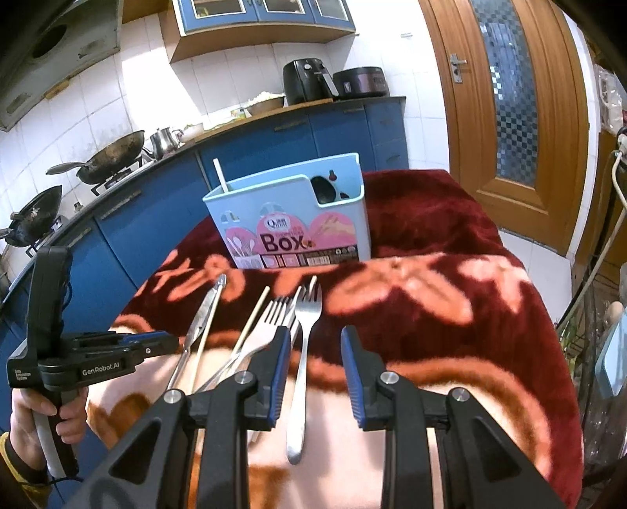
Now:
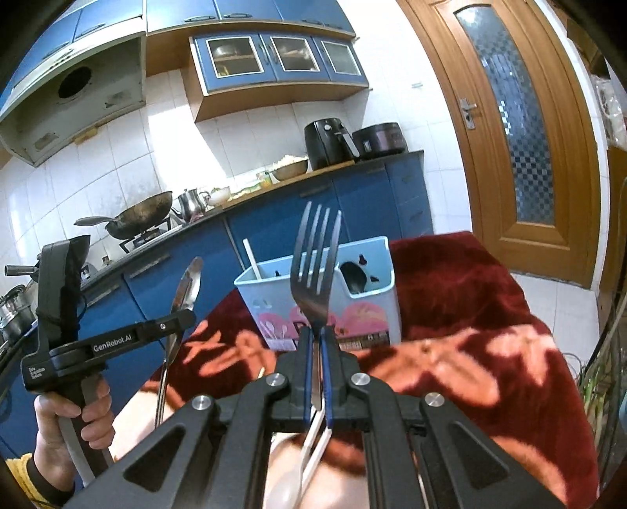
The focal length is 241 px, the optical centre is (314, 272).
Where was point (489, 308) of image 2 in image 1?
[462, 236]
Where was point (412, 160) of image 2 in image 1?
[393, 104]
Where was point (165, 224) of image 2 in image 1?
[136, 164]
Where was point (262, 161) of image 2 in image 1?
[238, 98]
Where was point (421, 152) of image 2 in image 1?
[403, 98]
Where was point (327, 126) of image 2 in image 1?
[307, 65]
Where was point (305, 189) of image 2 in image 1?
[279, 123]
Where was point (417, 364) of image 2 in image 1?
[387, 278]
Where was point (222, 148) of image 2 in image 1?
[197, 87]
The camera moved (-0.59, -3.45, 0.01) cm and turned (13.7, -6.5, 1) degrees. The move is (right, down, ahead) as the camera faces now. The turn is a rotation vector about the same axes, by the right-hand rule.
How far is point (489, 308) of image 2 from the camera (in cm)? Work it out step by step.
Match in image 1: (462, 236)
Lens distortion: too large to triangulate
Depth ≈ 24.4 cm
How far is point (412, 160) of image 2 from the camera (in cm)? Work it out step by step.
Match in image 1: (393, 104)
Lens distortion: too large to triangulate
Depth ≈ 123.9 cm
